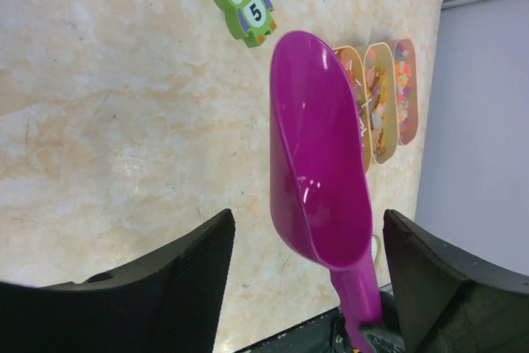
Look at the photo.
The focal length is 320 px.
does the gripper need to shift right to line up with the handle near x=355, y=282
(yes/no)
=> yes
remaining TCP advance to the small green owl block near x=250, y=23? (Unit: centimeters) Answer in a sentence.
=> The gripper's remaining advance to be level with the small green owl block near x=250, y=23 is 24.1cm.
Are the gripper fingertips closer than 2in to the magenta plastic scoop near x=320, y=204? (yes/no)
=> yes
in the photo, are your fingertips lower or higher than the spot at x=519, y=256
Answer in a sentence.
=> The fingertips are higher in the photo.
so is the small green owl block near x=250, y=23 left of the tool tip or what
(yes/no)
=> yes
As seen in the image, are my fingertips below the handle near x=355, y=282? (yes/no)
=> No.
